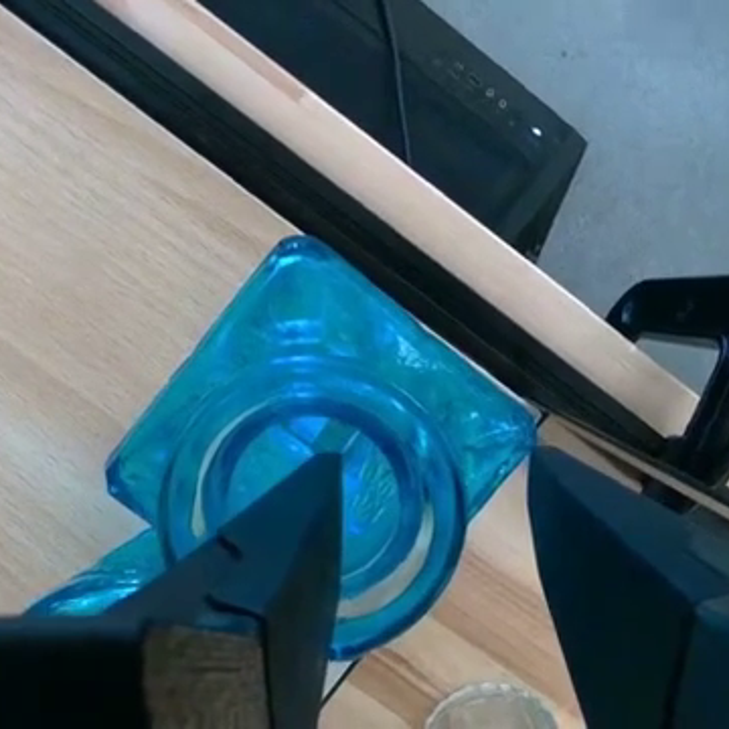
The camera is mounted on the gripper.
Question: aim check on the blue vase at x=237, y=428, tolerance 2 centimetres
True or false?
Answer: False.

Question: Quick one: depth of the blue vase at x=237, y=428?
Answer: Measured from the camera, the blue vase at x=237, y=428 is 11.3 centimetres away.

